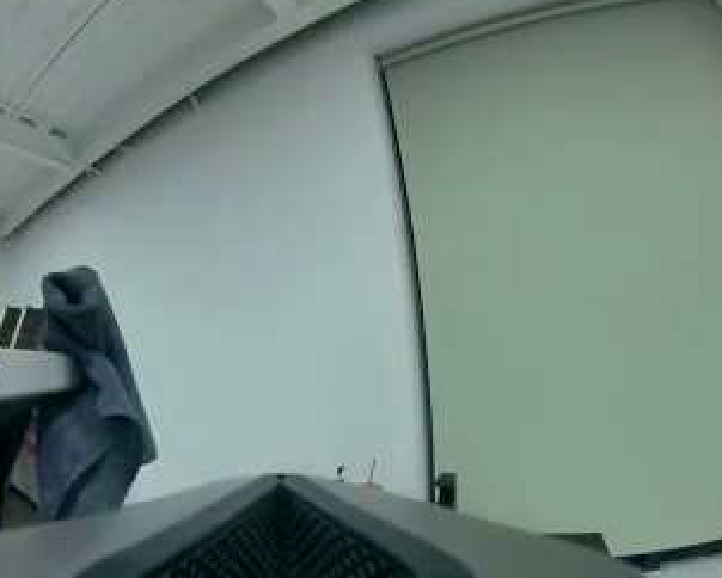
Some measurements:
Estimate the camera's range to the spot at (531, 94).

1221 millimetres

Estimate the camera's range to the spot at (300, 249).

1300 millimetres

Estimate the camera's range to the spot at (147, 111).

1610 millimetres

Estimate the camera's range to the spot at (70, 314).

183 millimetres

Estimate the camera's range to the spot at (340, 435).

1129 millimetres

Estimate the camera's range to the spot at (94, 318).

195 millimetres

